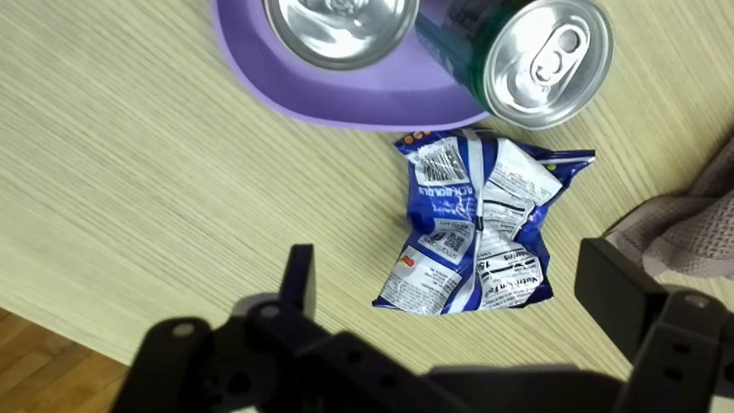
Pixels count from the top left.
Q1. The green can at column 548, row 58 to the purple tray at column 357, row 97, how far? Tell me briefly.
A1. roughly 12.9 centimetres

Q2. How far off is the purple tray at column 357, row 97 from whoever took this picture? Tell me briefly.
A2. Somewhere near 29.6 centimetres.

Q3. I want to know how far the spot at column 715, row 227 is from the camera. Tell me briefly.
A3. Approximately 33.7 centimetres.

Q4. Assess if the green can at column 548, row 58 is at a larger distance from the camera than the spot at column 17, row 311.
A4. No

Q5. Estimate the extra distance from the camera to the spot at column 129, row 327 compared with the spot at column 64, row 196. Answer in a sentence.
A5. The spot at column 129, row 327 is 6.9 centimetres farther back.

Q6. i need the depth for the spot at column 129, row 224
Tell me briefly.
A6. 32.9 centimetres or so.

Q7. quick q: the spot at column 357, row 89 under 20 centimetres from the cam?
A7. No

